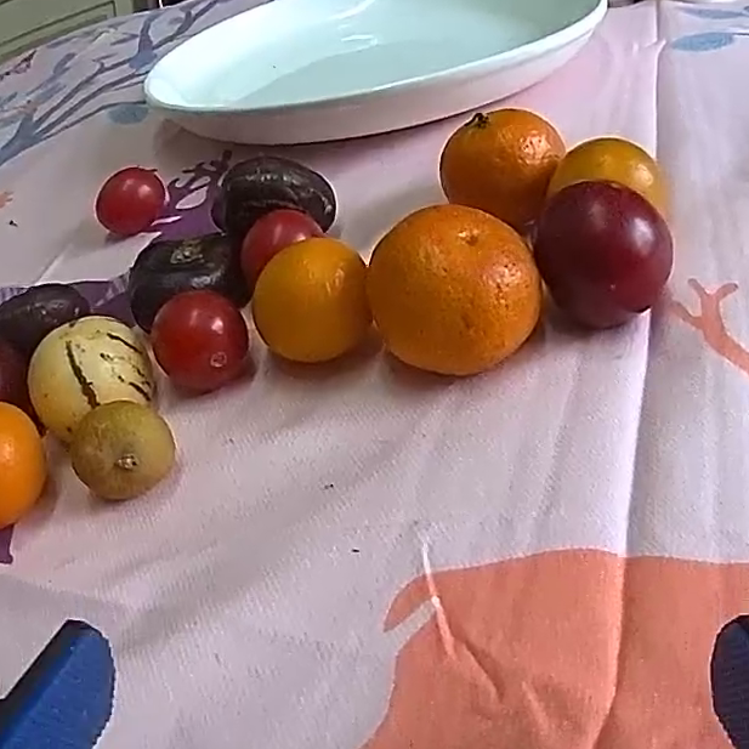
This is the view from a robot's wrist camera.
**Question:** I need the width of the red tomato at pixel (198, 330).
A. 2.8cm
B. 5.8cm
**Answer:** A.

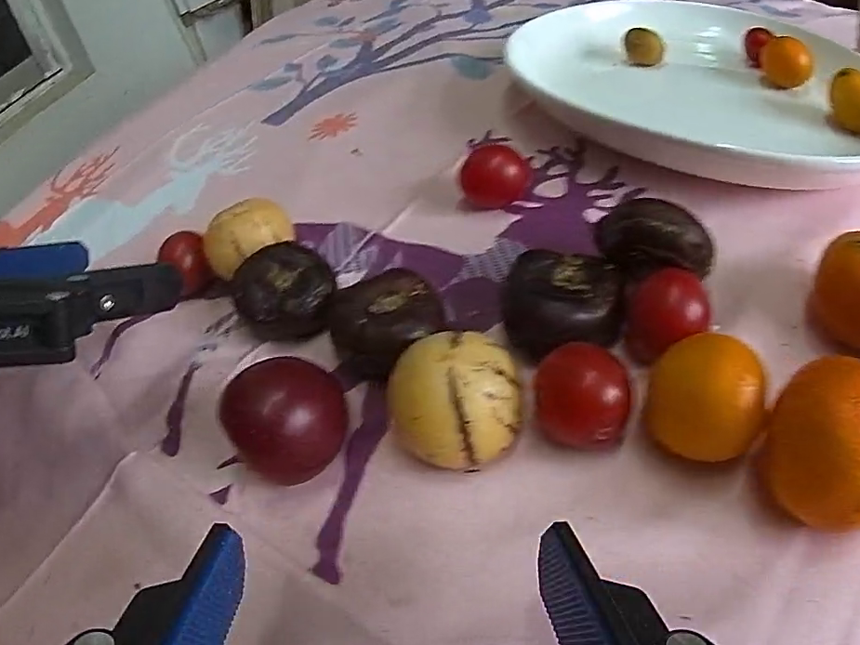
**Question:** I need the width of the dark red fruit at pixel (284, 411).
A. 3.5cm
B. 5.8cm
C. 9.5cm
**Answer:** A.

